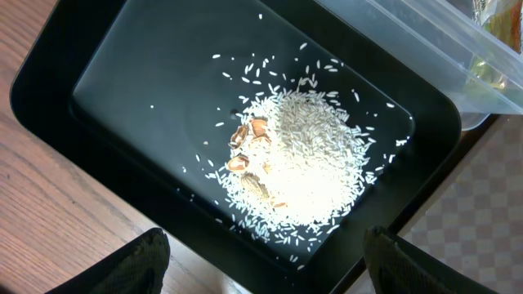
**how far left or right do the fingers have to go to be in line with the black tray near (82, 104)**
left by 0.154 m

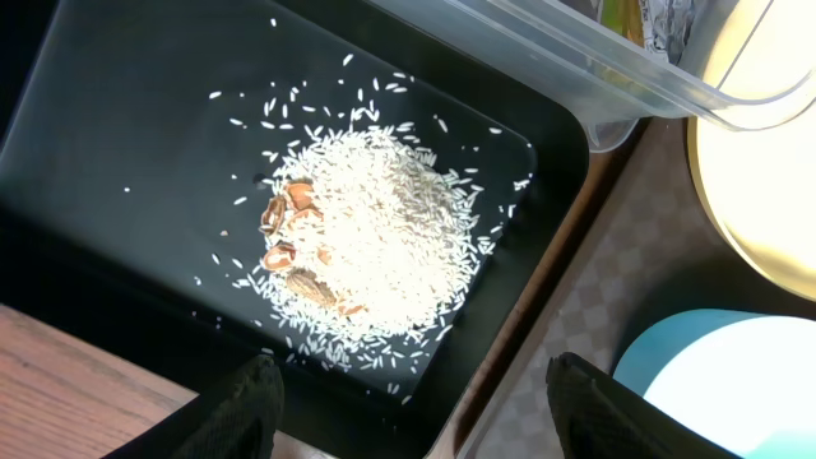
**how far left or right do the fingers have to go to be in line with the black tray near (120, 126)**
left by 0.147 m

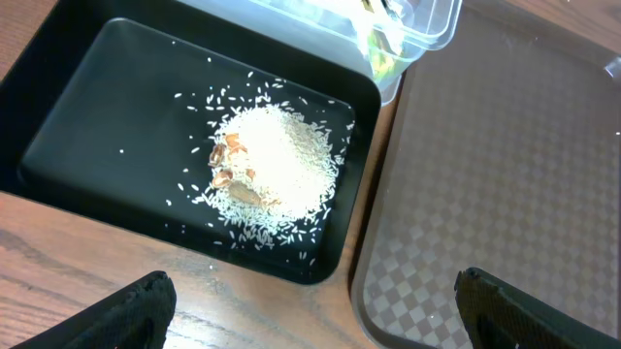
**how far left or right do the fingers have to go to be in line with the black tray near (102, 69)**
left by 0.186 m

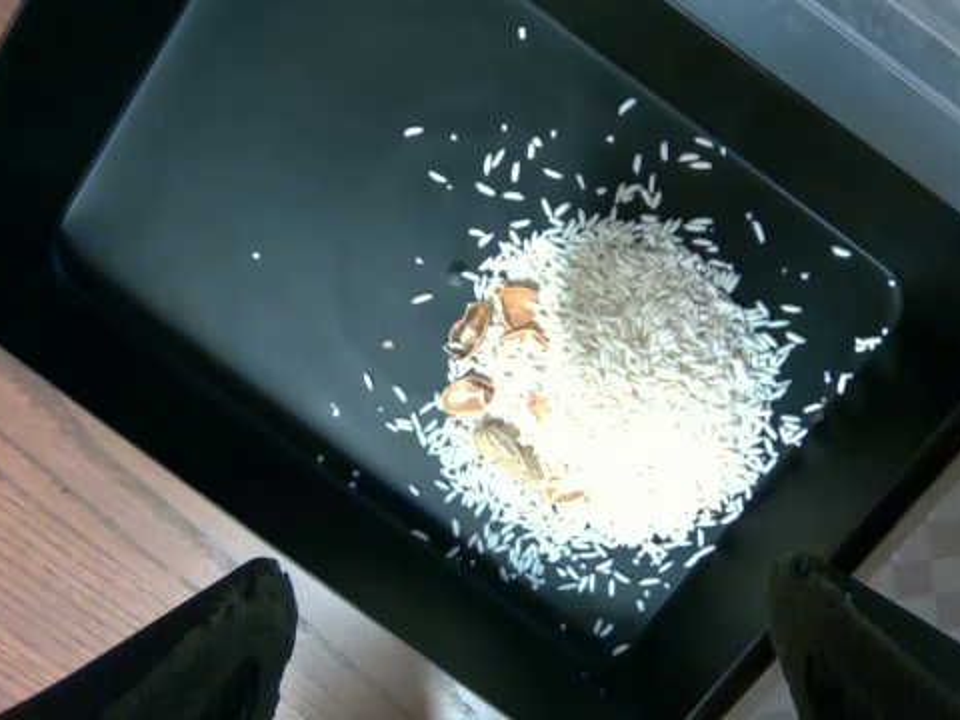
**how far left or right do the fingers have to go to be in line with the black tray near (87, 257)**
left by 0.153 m

